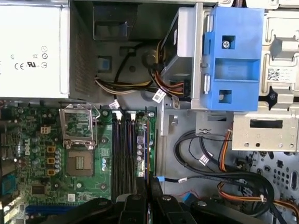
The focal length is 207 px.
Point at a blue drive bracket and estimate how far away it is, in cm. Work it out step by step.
Position in the image: (234, 58)
Opposite edges: (202, 57), (260, 60)
Size in the image = sqrt((260 - 202)**2 + (60 - 57)**2) = 58 px
Real size ~ 4.6 cm
Distance from the camera = focal length * real size / size in the image = 207 * 4.6 / 58 = 16.4 cm
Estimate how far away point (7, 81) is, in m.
0.176
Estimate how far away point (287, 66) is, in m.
0.175
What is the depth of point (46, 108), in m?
0.323
